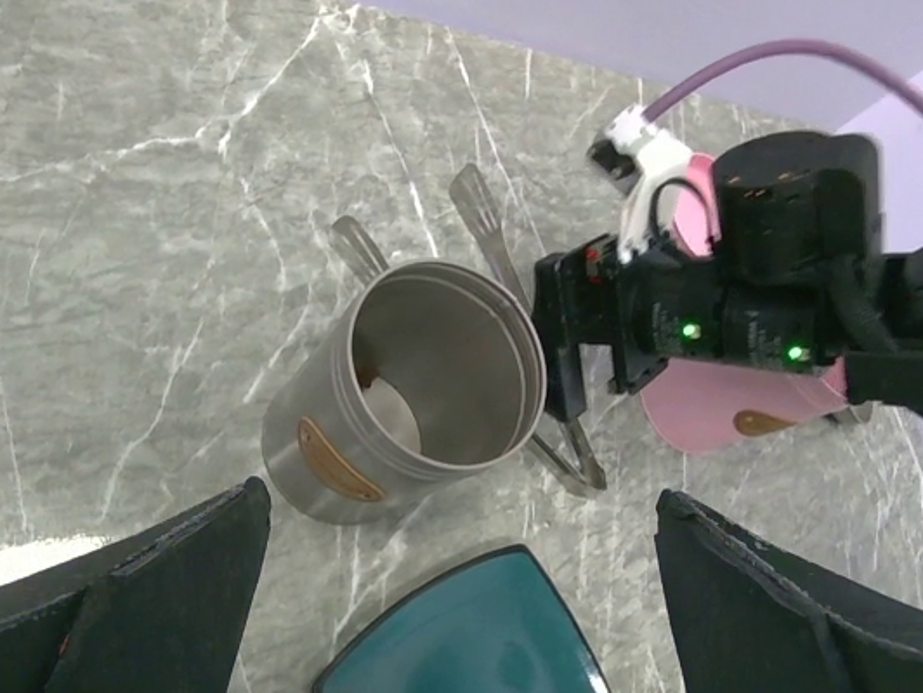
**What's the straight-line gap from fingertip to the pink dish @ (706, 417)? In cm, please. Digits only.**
44.3

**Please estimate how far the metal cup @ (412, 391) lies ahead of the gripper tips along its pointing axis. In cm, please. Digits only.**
21.5

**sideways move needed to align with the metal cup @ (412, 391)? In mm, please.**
left by 46

